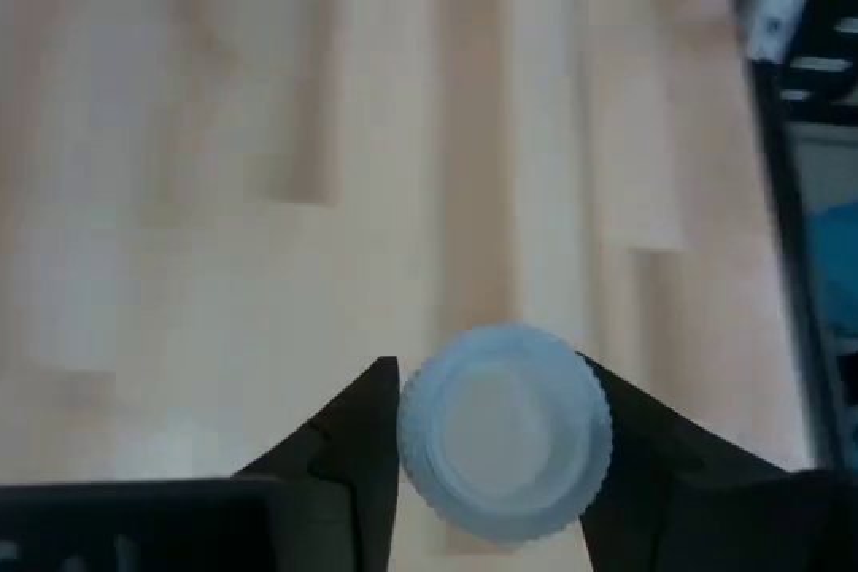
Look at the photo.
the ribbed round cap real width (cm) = 3.1
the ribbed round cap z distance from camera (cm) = 7.4
